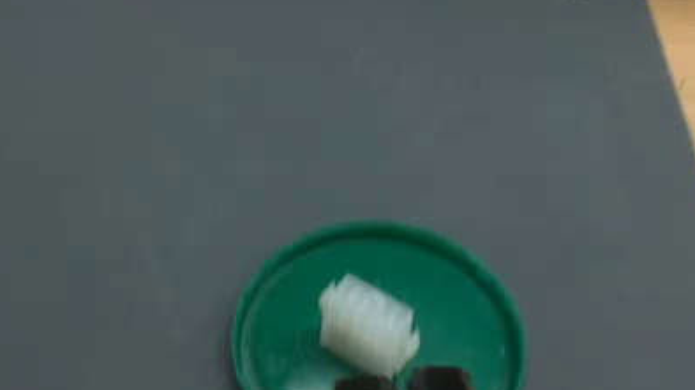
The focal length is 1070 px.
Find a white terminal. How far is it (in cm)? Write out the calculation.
Pixel: (366, 325)
Endpoints: (319, 301), (414, 355)
Size in pixels = sqrt((414 - 319)^2 + (355 - 301)^2) = 109 px
True size: about 3.2 cm
Depth = focal length * true size / size in pixels = 1070 * 3.2 / 109 = 31.4 cm
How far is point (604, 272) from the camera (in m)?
0.343
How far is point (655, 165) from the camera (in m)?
0.374
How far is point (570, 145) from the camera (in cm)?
38.1
